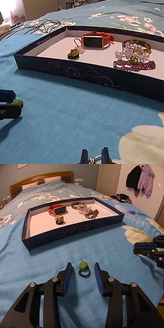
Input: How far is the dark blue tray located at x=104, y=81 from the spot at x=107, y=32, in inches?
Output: I get 7.6 inches.
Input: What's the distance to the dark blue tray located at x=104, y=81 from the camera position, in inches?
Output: Around 7.7 inches.
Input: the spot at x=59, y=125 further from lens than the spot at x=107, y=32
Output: No
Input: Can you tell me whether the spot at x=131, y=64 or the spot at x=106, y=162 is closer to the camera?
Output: The spot at x=106, y=162 sits closer.
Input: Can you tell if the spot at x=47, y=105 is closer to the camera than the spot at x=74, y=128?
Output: No
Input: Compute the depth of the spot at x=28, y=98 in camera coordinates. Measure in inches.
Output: 7.8 inches or so.
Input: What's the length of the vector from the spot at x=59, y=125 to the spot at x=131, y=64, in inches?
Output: Close to 6.1 inches.
